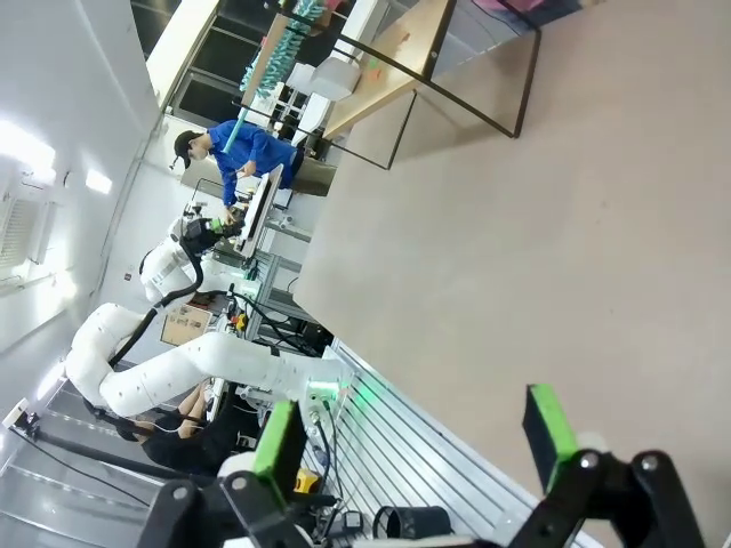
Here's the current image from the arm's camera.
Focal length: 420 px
What distance is the surface at (230, 55) from the camera at?
1) 135 cm 2) 241 cm 3) 769 cm 4) 430 cm

4)

Where along the depth axis is the surface at (13, 332), counting from the camera?
1) 271 cm 2) 718 cm 3) 1169 cm 4) 441 cm

1)

How distant is the surface at (13, 332) from the surface at (127, 64)?
1) 446 cm 2) 155 cm 3) 263 cm 4) 755 cm

3)

What's the spatial distance between the surface at (491, 458) and the surface at (230, 55)?
1) 518 cm 2) 775 cm 3) 231 cm 4) 346 cm

1)

Camera-wise, the surface at (616, 411) or the surface at (33, 200), which is closer?
1) the surface at (616, 411) 2) the surface at (33, 200)

1)

Which sits closer to the camera, the surface at (127, 64) or the surface at (491, 458), in this frame?
1) the surface at (127, 64) 2) the surface at (491, 458)

2)

How far from the surface at (33, 200) is the surface at (616, 411)?
1) 622 cm 2) 354 cm

2)

How far from the camera would you say the surface at (399, 277) is?
1) 67 cm 2) 122 cm

1)

